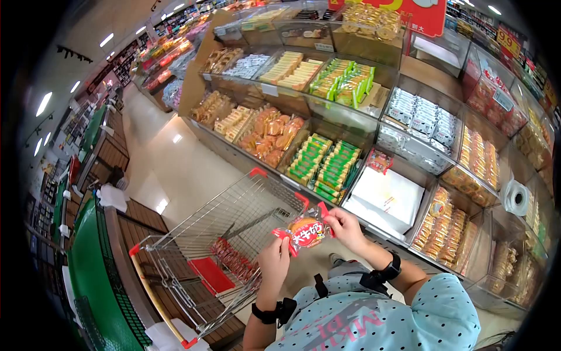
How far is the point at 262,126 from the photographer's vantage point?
833mm

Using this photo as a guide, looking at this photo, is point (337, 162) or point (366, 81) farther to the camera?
point (337, 162)

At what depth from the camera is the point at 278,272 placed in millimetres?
318

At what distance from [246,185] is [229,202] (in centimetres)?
13.0

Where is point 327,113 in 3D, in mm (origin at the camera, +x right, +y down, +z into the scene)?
(146, -241, 720)

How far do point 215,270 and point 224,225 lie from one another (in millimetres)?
310

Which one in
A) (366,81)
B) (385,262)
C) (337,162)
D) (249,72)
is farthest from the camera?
(249,72)

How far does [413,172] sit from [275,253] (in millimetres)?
643

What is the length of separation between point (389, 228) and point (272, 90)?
0.740 m

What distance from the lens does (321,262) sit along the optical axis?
1171 mm

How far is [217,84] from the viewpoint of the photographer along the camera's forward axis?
114.1cm

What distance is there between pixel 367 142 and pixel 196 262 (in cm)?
96.5

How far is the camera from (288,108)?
85.7 centimetres

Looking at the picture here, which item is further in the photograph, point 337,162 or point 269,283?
point 337,162

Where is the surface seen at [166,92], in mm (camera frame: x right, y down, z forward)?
(-1345, -827, 1429)

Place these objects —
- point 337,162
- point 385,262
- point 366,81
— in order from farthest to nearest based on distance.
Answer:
point 337,162
point 366,81
point 385,262

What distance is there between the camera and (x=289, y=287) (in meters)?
1.145

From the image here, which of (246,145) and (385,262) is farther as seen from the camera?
(246,145)

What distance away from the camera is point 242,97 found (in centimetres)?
110.4

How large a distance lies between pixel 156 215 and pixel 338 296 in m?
1.939

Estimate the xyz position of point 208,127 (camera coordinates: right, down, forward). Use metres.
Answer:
(-0.541, -0.279, 1.046)

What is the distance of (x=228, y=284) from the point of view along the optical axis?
68.2 centimetres

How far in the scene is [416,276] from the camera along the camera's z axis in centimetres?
26.8
